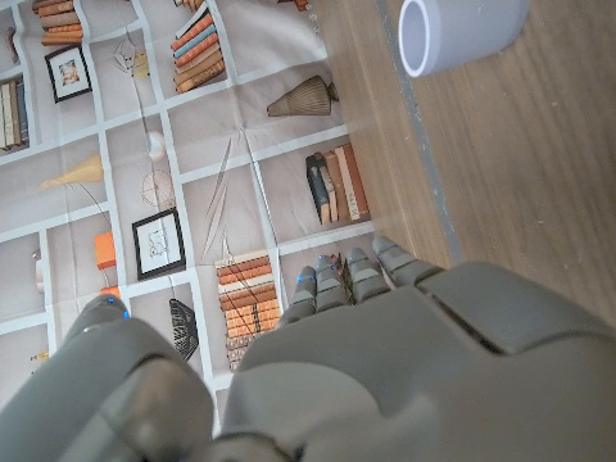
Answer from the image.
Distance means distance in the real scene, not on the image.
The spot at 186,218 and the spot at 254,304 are 19.8 cm apart.
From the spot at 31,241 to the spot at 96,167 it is 19.3 cm.
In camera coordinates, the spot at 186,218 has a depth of 52.8 cm.
